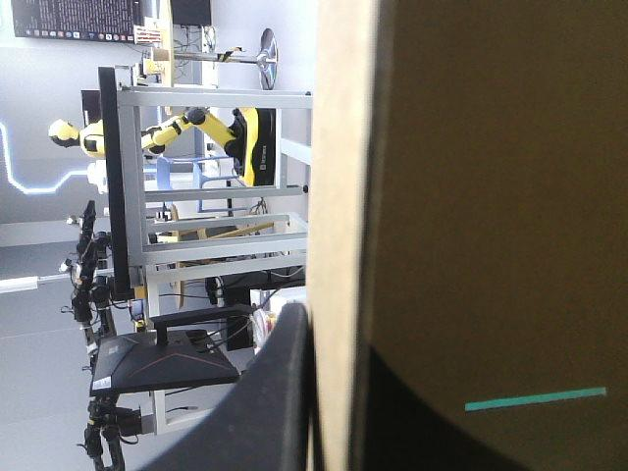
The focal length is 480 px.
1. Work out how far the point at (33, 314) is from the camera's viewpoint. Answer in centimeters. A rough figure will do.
approximately 361 centimeters
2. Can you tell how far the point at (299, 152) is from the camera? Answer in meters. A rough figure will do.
approximately 2.77 meters
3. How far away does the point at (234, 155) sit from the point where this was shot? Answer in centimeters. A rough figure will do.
approximately 357 centimeters
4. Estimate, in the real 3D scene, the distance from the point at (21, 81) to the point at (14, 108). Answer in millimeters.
approximately 240 millimeters
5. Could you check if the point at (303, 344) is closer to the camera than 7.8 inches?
yes
